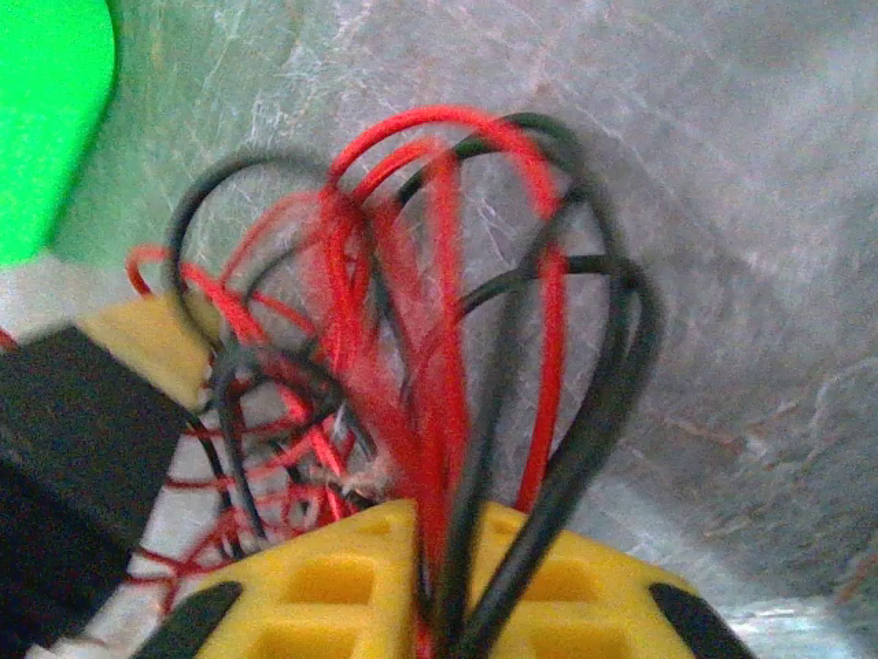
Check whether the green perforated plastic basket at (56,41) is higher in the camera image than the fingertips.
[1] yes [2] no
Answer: 1
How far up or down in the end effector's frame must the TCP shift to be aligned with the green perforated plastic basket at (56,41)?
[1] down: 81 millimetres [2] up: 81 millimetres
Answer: 2
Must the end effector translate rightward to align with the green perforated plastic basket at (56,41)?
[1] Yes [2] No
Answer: 2
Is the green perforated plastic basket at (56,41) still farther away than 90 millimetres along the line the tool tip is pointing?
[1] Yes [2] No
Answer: 1
